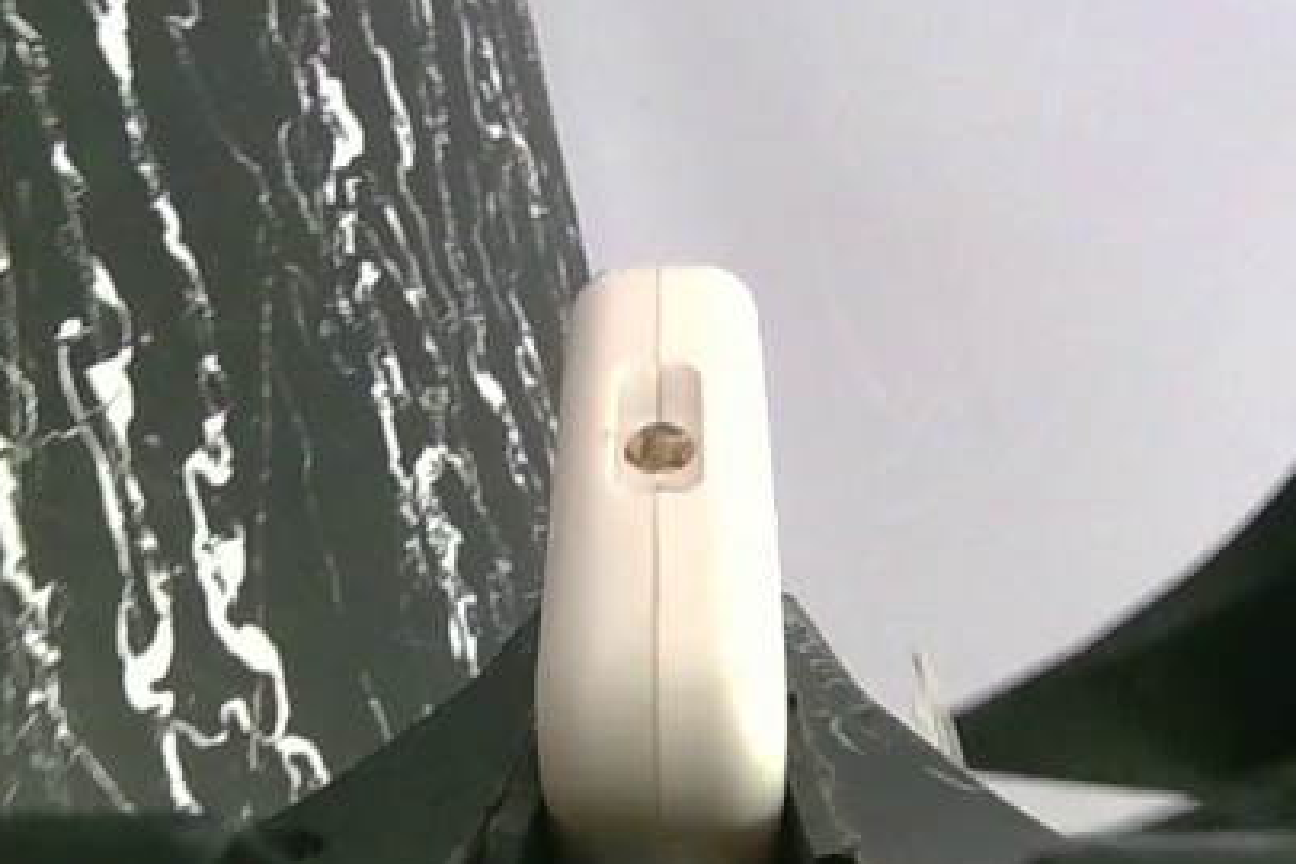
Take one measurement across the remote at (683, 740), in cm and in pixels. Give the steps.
Real size ≈ 1.6 cm
Edge pixels: (539, 740), (785, 740)
Size in the image = 785 - 539 = 246 px
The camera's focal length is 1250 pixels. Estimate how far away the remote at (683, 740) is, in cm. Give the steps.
Distance from the camera = focal length · real size / size in the image = 1250 · 1.6 / 246 = 8.1 cm
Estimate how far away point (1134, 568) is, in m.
0.757
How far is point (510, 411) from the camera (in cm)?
58.8
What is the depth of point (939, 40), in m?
0.739
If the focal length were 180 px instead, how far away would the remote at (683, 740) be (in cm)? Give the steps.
Distance from the camera = focal length · real size / size in the image = 180 · 1.6 / 246 = 1.2 cm
